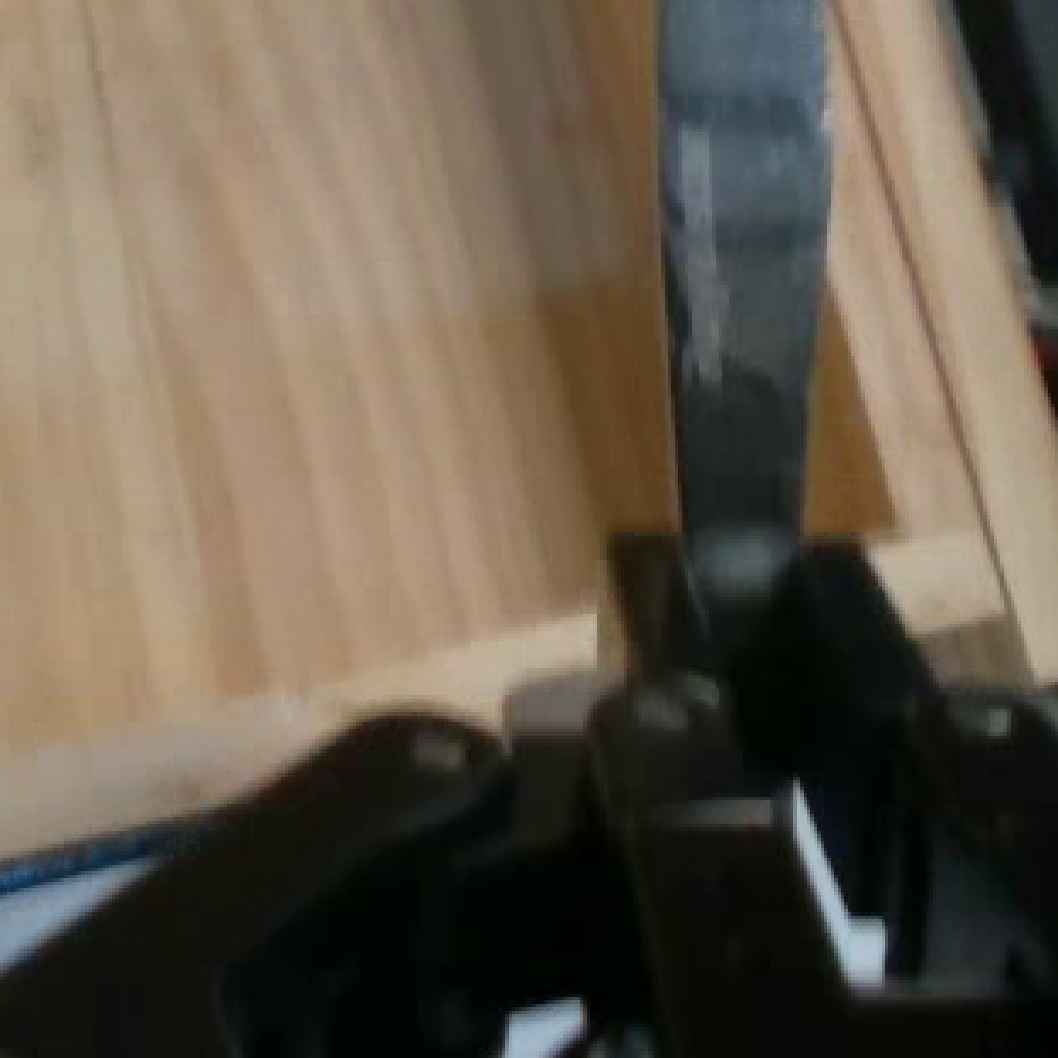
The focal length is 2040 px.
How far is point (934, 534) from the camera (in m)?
0.348
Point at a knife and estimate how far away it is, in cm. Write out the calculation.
Location: (744, 154)
Edges: (658, 50), (824, 45)
Size in the image = sqrt((824 - 658)^2 + (50 - 45)^2) = 166 px
Actual size: about 1.5 cm
Depth = focal length * actual size / size in the image = 2040 * 1.5 / 166 = 18.4 cm
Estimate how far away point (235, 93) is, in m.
0.420
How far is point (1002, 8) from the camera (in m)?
0.417
